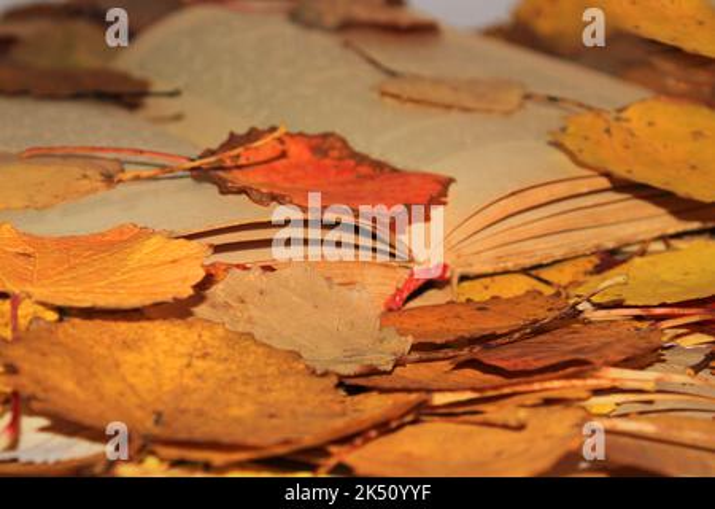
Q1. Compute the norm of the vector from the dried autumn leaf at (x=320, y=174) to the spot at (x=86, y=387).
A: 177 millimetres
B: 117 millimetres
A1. B: 117 millimetres

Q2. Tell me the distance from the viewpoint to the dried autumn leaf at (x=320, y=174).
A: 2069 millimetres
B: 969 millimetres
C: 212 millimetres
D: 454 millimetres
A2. D: 454 millimetres

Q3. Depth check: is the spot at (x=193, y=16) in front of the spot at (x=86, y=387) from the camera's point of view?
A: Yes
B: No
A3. B: No

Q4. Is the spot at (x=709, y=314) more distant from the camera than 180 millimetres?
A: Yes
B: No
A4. A: Yes

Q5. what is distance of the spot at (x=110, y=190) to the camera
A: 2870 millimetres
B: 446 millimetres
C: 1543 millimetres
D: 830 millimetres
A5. B: 446 millimetres

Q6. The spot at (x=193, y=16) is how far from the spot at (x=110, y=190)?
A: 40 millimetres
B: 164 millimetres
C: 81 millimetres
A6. B: 164 millimetres

